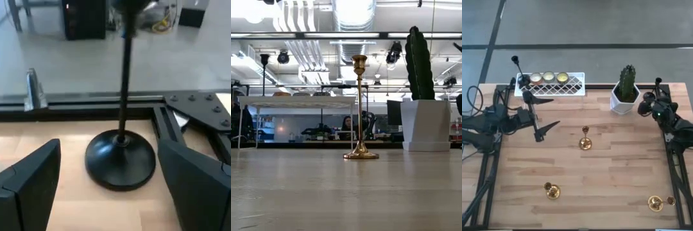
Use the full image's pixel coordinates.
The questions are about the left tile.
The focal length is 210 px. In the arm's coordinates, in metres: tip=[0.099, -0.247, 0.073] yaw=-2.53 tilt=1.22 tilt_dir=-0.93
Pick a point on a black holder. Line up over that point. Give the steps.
Black holder: pixel (121, 154)
Going straight down, the gripper lands at: (115, 219)
Offset right in the picture: about 0.009 m
Offset up in the picture: about 0.049 m
Picture right, in the arm's axes = (cos(yaw), sin(yaw)) = (cos(-2.53), sin(-2.53)) = (-0.819, -0.574)
Picture up, in the arm's axes = (-sin(yaw), cos(yaw)) = (0.574, -0.819)
Move = offset right * picture right + offset up * picture up = 0.009 * (-0.819, -0.574) + 0.049 * (0.574, -0.819) = (0.021, -0.045) m
Goal = tip + move = (0.099, -0.247) + (0.021, -0.045) = (0.120, -0.292) m
Distance to move = sqrt(0.021^2 + (-0.045)^2) = 0.050 m
Lined up already (within 0.02 m)? 0.050 >= 0.02, so no
